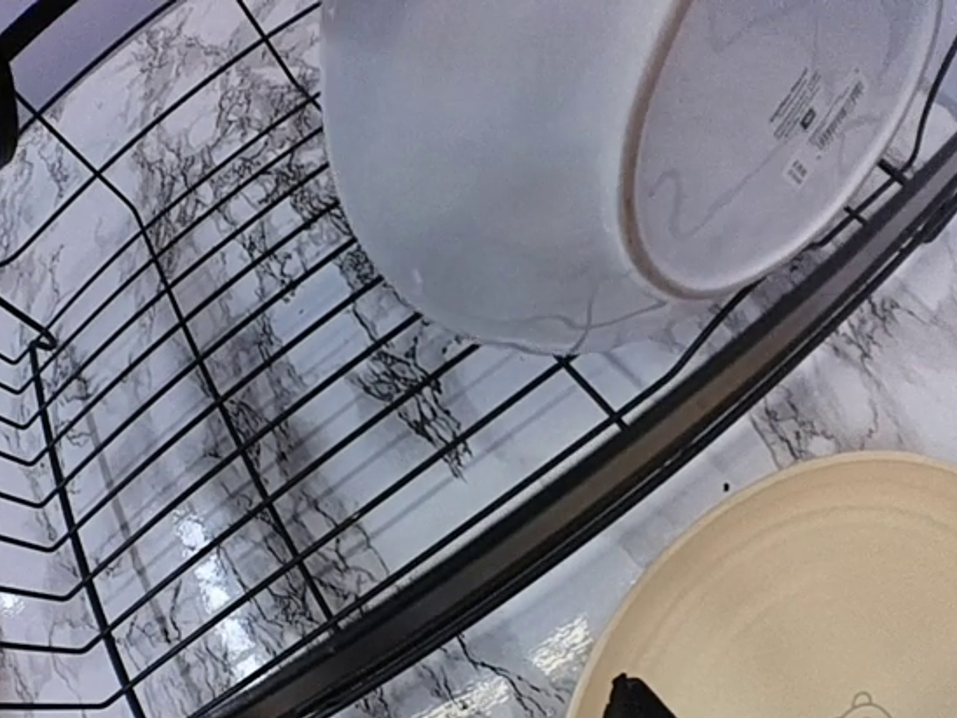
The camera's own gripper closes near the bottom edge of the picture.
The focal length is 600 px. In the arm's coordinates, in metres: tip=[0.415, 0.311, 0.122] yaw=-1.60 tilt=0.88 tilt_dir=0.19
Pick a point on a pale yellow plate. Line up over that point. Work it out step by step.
Pale yellow plate: at (837, 647)
Going straight down, the gripper lands at: (529, 679)
Error right in the picture: about 0.108 m
Error up in the picture: about -0.001 m
Picture right, in the arm's axes = (cos(yaw), sin(yaw)) = (cos(-1.60), sin(-1.60)) = (-0.029, -1.000)
Picture up, in the arm's axes = (-sin(yaw), cos(yaw)) = (1.000, -0.029)
Move = error right * picture right + error up * picture up = 0.108 * (-0.029, -1.000) + (-0.001) * (1.000, -0.029) = (-0.004, -0.108) m
Target = tip + move = (0.415, 0.311) + (-0.004, -0.108) = (0.411, 0.203) m
Distance to move = sqrt((-0.004)^2 + (-0.108)^2) = 0.108 m
Already lined up (within 0.02 m)? 0.108 >= 0.02, so no
